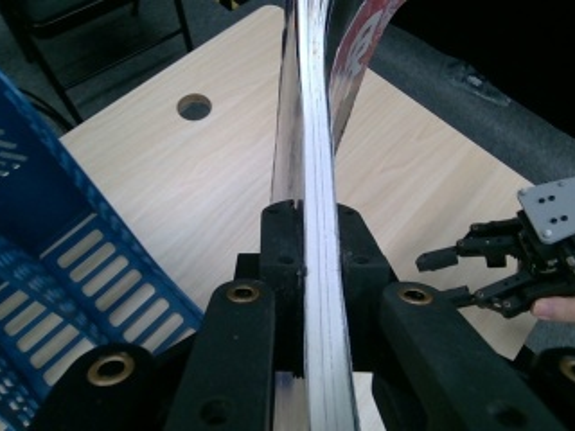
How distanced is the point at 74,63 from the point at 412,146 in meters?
1.312

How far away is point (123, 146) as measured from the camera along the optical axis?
519 millimetres

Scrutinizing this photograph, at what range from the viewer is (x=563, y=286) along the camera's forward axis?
12.91 inches

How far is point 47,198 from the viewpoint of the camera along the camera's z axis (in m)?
0.399

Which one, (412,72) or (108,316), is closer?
(108,316)

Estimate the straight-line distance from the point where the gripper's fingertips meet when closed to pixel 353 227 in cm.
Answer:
2.0

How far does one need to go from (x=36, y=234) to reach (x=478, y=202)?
1.805 feet

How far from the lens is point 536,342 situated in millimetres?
1093

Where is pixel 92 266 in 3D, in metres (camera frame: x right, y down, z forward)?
(-0.227, 0.060, 0.446)

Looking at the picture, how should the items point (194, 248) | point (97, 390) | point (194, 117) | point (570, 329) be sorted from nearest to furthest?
point (97, 390) → point (194, 248) → point (194, 117) → point (570, 329)

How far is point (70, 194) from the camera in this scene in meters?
0.421

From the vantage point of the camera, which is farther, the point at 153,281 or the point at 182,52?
the point at 182,52

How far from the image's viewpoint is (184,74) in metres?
0.581

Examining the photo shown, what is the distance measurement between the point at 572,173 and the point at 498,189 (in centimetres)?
97.7

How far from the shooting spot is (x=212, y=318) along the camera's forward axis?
0.067 meters

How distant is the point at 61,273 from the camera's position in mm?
439

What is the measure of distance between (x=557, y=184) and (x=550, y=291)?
9.1 cm

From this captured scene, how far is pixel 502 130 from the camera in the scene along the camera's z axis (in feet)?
4.391

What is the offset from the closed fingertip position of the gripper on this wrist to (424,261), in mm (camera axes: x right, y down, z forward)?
(134, 39, 287)

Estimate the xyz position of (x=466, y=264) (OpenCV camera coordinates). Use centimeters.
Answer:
(22.2, 6.1, 49.0)

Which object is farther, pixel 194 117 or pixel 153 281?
pixel 194 117

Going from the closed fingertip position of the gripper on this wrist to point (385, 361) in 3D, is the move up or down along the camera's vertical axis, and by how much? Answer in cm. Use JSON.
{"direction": "down", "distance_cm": 2.1}

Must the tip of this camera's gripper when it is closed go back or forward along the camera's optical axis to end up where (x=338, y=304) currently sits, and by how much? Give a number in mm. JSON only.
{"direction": "back", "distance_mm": 39}

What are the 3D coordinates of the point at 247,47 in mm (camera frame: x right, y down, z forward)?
(-64, -267, 615)

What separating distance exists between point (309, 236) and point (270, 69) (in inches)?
22.34

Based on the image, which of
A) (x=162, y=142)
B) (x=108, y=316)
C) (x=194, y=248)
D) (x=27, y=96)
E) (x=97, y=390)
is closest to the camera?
(x=97, y=390)
